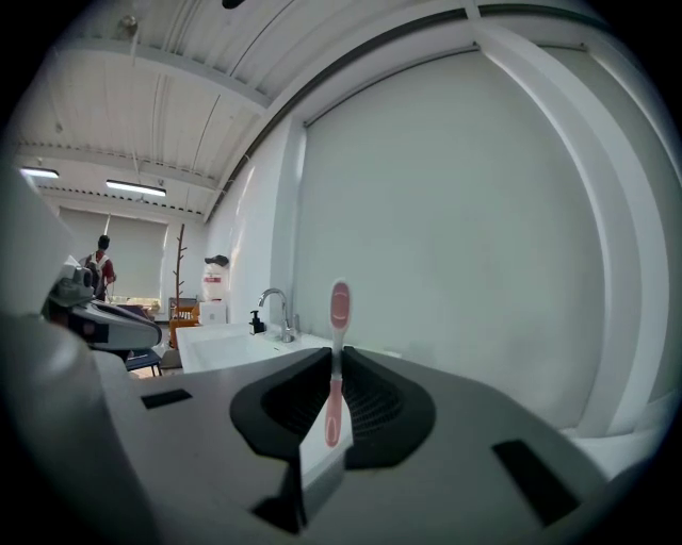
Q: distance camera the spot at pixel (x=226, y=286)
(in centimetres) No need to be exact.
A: 161 centimetres
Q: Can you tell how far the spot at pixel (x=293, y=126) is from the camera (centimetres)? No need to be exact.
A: 113 centimetres
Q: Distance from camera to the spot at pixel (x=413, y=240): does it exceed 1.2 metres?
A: no
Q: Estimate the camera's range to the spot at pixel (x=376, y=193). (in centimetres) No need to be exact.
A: 72 centimetres
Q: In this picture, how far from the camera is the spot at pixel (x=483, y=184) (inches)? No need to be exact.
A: 17 inches
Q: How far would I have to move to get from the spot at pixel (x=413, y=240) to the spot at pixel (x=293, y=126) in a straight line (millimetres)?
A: 1469 millimetres
